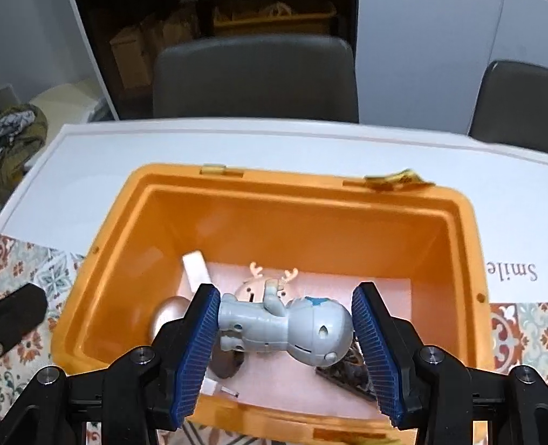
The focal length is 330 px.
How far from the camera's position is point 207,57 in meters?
0.532

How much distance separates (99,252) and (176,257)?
122 mm

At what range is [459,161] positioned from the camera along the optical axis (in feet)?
1.495

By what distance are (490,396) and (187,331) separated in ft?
0.276

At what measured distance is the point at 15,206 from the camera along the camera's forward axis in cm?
48.8

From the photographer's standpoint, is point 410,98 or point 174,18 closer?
point 410,98

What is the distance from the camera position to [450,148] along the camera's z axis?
0.474 meters

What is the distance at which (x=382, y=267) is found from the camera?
0.323 metres

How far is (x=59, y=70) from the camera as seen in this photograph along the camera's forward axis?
1286 millimetres

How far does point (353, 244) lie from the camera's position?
0.978 ft

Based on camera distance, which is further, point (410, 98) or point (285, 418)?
point (410, 98)

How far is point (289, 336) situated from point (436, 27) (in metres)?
0.859

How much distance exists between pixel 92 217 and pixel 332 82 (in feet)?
1.470

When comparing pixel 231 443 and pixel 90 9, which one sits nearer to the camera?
pixel 231 443

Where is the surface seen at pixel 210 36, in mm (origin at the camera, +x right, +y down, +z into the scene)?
(-196, -552, 874)

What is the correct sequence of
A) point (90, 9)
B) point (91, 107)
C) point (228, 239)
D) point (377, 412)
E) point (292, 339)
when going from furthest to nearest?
1. point (91, 107)
2. point (90, 9)
3. point (228, 239)
4. point (377, 412)
5. point (292, 339)

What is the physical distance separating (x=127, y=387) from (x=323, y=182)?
21.7 cm

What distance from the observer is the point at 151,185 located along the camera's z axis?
11.40 inches

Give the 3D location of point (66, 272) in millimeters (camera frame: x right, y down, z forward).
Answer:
(-289, 72, 396)

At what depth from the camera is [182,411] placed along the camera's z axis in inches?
2.73

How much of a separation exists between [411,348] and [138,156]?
0.536 metres

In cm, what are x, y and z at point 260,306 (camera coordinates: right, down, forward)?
(-0.5, 3.1, 12.3)

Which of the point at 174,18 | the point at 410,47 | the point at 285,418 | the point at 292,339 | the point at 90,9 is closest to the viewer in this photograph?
the point at 292,339
